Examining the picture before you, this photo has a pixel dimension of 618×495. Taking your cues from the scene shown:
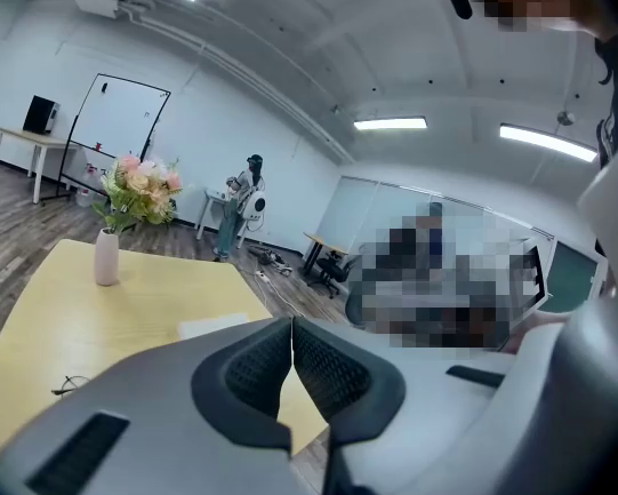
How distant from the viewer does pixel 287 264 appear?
11.458ft

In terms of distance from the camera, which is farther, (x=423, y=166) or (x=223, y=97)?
(x=423, y=166)

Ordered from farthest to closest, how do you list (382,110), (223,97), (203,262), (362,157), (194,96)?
(362,157)
(382,110)
(223,97)
(194,96)
(203,262)

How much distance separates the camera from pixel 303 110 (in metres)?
2.673

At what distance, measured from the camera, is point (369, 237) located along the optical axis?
11.328 feet

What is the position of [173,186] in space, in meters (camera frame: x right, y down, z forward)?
(-0.289, -0.126, 0.292)

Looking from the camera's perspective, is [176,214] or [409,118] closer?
[409,118]

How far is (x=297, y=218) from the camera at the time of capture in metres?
4.043

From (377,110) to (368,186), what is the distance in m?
1.617

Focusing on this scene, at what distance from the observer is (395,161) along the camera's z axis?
10.867 ft

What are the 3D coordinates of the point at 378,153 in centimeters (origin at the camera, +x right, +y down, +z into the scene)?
(166.0, -214.2, 359.2)

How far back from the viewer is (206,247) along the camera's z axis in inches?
93.50

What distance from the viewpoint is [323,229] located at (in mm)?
4273

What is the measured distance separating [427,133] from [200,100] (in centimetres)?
420.5

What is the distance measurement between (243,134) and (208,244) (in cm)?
210.6

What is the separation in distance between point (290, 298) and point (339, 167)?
11.592 feet

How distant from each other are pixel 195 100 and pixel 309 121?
2099 millimetres

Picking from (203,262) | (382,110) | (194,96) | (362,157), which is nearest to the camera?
(203,262)

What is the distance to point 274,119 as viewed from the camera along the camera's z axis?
2.879 metres

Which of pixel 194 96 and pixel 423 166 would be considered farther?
pixel 423 166

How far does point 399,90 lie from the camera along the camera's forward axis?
2138 millimetres

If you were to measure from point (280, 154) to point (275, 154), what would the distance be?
10.7cm

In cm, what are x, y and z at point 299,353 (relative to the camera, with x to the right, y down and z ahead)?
(-0.5, 6.6, 10.0)
